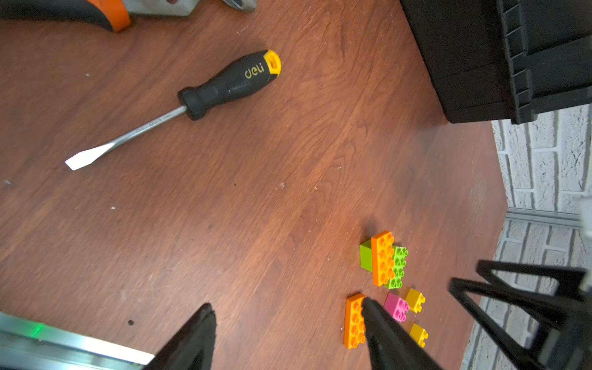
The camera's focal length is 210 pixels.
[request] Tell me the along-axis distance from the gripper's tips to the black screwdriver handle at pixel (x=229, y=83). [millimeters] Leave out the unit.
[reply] 114
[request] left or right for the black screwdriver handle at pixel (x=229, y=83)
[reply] left
